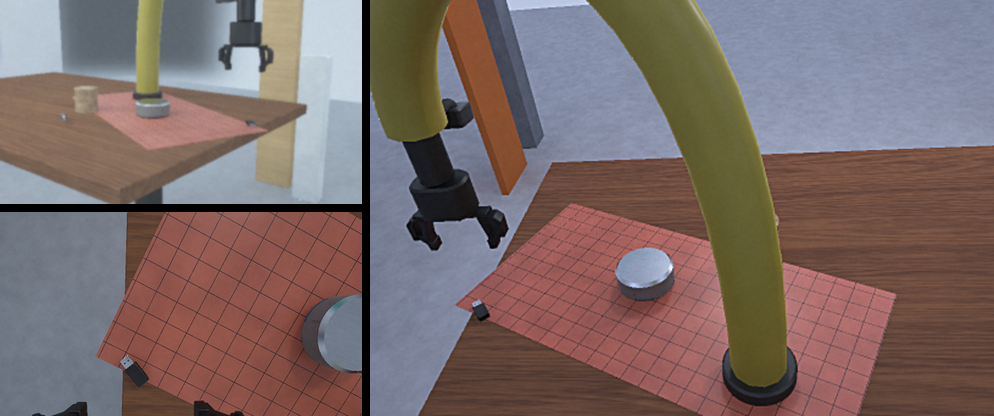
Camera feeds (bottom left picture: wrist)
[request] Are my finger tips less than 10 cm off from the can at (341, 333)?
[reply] No
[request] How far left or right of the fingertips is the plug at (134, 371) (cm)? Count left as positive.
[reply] +1.5
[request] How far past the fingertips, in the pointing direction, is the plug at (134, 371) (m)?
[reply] 0.114
